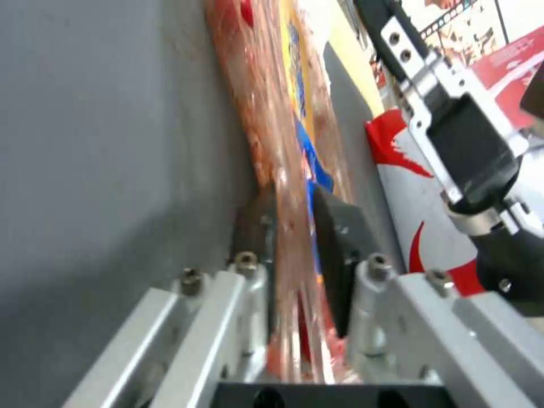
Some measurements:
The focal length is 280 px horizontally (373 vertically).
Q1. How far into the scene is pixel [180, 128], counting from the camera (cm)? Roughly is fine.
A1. Somewhere near 13 centimeters.

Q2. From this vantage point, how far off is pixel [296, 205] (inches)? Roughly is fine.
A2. Approximately 5 inches.

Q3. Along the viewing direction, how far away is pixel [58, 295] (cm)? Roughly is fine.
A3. It's about 8 centimeters away.

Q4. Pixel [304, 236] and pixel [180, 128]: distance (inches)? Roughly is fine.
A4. I'd say 3 inches.

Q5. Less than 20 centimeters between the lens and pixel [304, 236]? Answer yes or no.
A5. yes

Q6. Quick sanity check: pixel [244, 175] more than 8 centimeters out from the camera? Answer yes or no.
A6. yes

